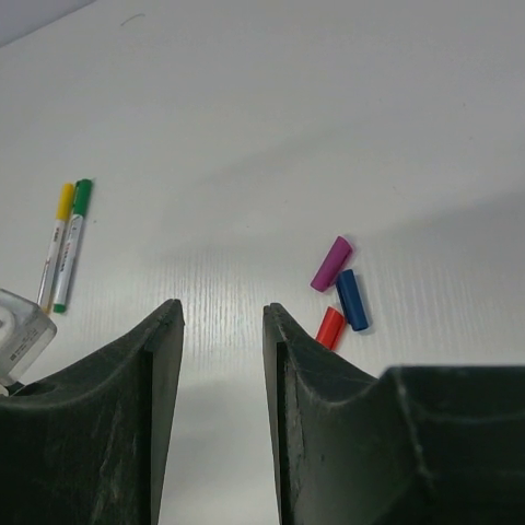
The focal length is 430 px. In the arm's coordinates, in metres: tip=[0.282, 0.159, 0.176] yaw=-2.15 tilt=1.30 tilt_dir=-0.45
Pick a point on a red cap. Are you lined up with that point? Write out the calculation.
Red cap: pixel (331, 328)
Spot straight below the gripper: (340, 368)
Offset right in the picture ≈ -0.002 m
Offset up in the picture ≈ 0.026 m
Picture right, in the arm's axes = (cos(yaw), sin(yaw)) = (cos(-2.15), sin(-2.15)) = (-0.547, -0.837)
Picture up, in the arm's axes = (-sin(yaw), cos(yaw)) = (0.837, -0.547)
Move = offset right · picture right + offset up · picture up = -0.002 · (-0.547, -0.837) + 0.026 · (0.837, -0.547) = (0.023, -0.013) m
Goal = tip + move = (0.282, 0.159) + (0.023, -0.013) = (0.305, 0.146) m
Distance to move = √(0.023² + (-0.013)²) = 0.026 m
Lined up (within 0.02 m)? 0.026 ≥ 0.02, so no
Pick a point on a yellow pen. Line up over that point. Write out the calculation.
Yellow pen: pixel (67, 194)
Spot straight below the gripper: (340, 368)
Offset right in the picture ≈ -0.264 m
Offset up in the picture ≈ 0.190 m
Picture right, in the arm's axes = (cos(yaw), sin(yaw)) = (cos(-2.15), sin(-2.15)) = (-0.547, -0.837)
Picture up, in the arm's axes = (-sin(yaw), cos(yaw)) = (0.837, -0.547)
Move = offset right · picture right + offset up · picture up = -0.264 · (-0.547, -0.837) + 0.190 · (0.837, -0.547) = (0.303, 0.117) m
Goal = tip + move = (0.282, 0.159) + (0.303, 0.117) = (0.585, 0.276) m
Distance to move = √(0.303² + 0.117²) = 0.325 m
Lined up already (within 0.02 m)? 0.325 ≥ 0.02, so no
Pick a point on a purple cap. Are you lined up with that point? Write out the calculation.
Purple cap: pixel (336, 259)
Spot straight below the gripper: (340, 368)
Offset right in the picture ≈ 0.006 m
Offset up in the picture ≈ 0.075 m
Picture right, in the arm's axes = (cos(yaw), sin(yaw)) = (cos(-2.15), sin(-2.15)) = (-0.547, -0.837)
Picture up, in the arm's axes = (-sin(yaw), cos(yaw)) = (0.837, -0.547)
Move = offset right · picture right + offset up · picture up = 0.006 · (-0.547, -0.837) + 0.075 · (0.837, -0.547) = (0.059, -0.046) m
Goal = tip + move = (0.282, 0.159) + (0.059, -0.046) = (0.341, 0.113) m
Distance to move = √(0.059² + (-0.046)²) = 0.075 m
Lined up (within 0.02 m)? 0.075 ≥ 0.02, so no
